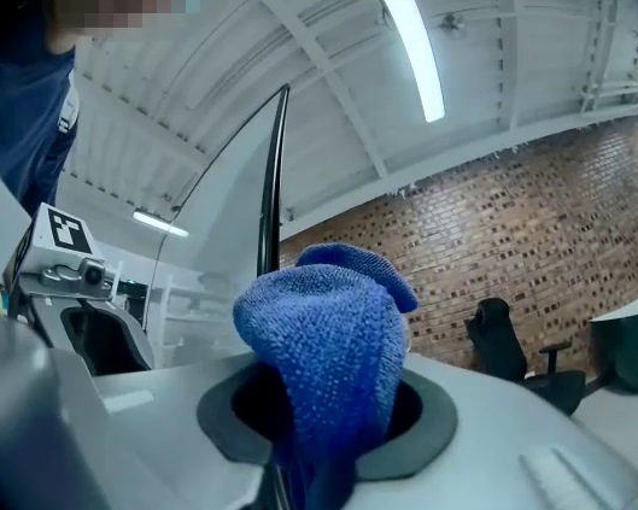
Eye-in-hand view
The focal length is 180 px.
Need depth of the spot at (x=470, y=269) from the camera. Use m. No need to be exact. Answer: 1.12 meters
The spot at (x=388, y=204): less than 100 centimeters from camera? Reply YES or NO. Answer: NO
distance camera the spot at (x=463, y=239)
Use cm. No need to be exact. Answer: 120 centimeters
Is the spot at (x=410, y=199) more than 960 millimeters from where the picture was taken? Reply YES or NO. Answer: YES
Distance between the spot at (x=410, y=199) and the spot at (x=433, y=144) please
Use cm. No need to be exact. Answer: 70 centimeters
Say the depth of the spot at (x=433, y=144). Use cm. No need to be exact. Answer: 150 centimeters
